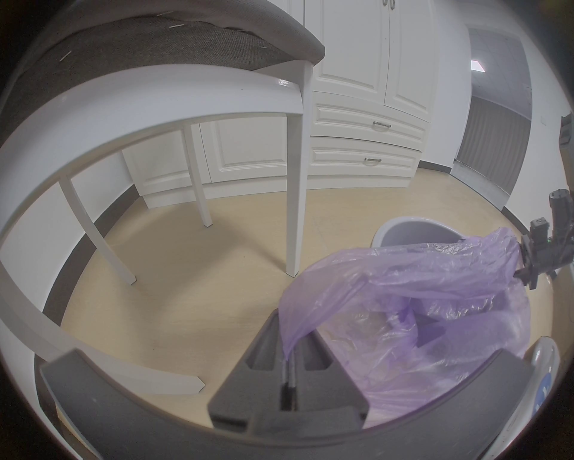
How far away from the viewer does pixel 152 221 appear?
1.852 ft

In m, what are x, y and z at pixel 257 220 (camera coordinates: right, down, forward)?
(-0.108, -0.039, 0.573)

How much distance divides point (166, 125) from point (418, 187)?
1.357 m

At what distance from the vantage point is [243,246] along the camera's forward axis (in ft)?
1.538

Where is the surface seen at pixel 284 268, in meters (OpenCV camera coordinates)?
(-0.006, 0.100, 0.407)

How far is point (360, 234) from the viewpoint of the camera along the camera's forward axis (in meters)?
0.515

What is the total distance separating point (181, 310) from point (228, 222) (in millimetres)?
341

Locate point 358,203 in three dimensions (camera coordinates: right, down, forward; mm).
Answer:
(333, -125, 679)

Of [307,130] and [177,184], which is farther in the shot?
[177,184]

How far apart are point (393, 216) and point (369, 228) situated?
18.6 centimetres

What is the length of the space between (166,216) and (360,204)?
2.927 feet

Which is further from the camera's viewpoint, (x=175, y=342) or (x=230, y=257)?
(x=230, y=257)

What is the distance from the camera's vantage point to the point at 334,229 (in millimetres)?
536

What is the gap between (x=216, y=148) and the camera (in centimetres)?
55.0

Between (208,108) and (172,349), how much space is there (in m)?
0.412

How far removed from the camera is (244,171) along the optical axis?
0.640 metres

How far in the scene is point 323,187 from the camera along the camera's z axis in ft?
2.571

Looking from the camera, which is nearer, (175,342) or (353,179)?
(175,342)

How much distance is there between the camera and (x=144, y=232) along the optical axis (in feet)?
1.668

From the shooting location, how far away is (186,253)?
440mm

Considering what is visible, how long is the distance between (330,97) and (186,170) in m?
0.668

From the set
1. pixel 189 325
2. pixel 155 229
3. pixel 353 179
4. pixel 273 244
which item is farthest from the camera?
pixel 353 179

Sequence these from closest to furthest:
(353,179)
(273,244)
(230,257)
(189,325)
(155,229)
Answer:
(189,325), (230,257), (273,244), (155,229), (353,179)
